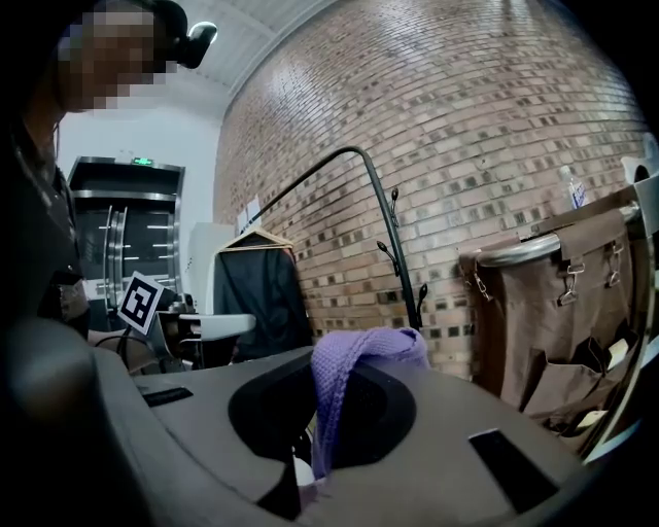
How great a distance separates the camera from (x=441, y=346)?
523 millimetres

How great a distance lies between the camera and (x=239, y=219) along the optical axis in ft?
4.944

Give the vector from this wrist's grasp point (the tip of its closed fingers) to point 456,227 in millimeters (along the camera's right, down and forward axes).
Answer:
(488, -186, 382)

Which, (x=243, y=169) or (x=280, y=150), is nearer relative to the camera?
(x=280, y=150)

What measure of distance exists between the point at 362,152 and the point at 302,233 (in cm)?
59.9

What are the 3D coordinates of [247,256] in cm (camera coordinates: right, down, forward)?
(-47.9, -3.6, 85.1)

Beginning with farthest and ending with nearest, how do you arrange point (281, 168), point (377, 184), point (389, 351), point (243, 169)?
point (243, 169)
point (281, 168)
point (377, 184)
point (389, 351)

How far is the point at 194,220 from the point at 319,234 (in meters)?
2.518

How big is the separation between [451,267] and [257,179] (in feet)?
5.204

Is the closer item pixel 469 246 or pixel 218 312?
pixel 469 246

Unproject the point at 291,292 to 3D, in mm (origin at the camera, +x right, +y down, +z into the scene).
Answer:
(-218, 173, 879)

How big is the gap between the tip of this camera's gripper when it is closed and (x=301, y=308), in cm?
82.8

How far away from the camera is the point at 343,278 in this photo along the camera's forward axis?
2.595 feet

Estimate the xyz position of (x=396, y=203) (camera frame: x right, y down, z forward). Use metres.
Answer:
(0.290, -0.257, 0.618)

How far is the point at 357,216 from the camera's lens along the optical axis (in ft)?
2.396

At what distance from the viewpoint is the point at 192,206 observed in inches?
80.29

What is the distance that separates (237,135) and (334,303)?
2.707 meters

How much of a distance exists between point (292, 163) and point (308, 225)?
0.518 metres

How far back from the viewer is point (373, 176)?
446 millimetres

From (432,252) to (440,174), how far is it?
0.323 m

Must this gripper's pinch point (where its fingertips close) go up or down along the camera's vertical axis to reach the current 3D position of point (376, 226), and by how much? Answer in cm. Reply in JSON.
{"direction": "up", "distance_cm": 21.6}

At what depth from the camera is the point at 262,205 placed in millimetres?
1231

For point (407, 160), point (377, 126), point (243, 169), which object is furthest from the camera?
point (243, 169)

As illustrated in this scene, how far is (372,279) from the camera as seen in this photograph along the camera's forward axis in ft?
2.303

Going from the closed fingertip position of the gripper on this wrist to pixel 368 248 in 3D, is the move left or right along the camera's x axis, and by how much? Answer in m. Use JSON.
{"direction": "right", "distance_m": 0.185}

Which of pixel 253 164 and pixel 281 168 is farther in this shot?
pixel 253 164

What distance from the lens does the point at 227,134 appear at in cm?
209.9
